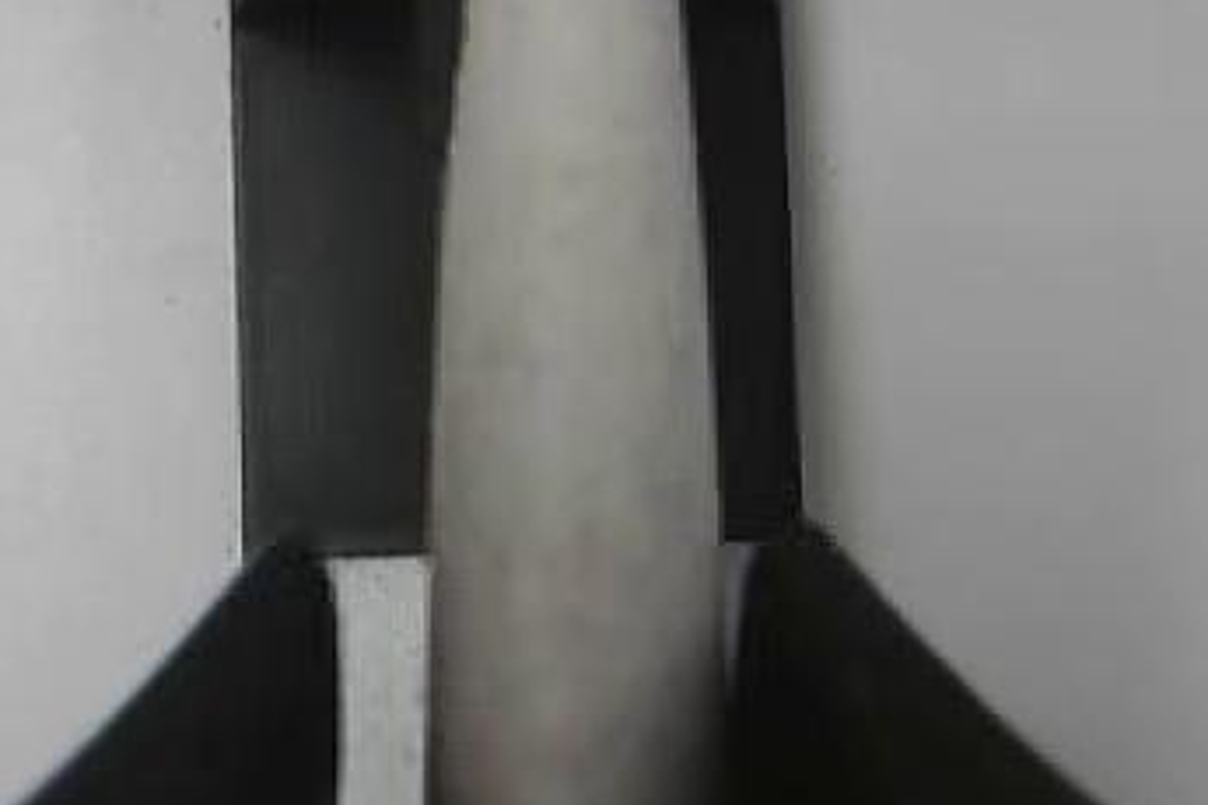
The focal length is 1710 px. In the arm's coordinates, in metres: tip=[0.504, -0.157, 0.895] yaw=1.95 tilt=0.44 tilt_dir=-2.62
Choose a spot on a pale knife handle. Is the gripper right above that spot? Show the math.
Pale knife handle: pixel (565, 414)
Spot straight below the gripper: (546, 674)
Offset right in the image ≈ 0.002 m
Offset up in the image ≈ 0.019 m
Image right, in the arm's axes = (cos(yaw), sin(yaw)) = (cos(1.95), sin(1.95)) = (-0.370, 0.929)
Image up, in the arm's axes = (-sin(yaw), cos(yaw)) = (-0.929, -0.370)
Move = offset right · image right + offset up · image up = 0.002 · (-0.370, 0.929) + 0.019 · (-0.929, -0.370) = (-0.018, -0.005) m
New position = tip + move = (0.504, -0.157) + (-0.018, -0.005) = (0.486, -0.162) m
Length of the move = √((-0.018)² + (-0.005)²) = 0.019 m
Lined up (within 0.02 m)? 0.019 < 0.02, so yes
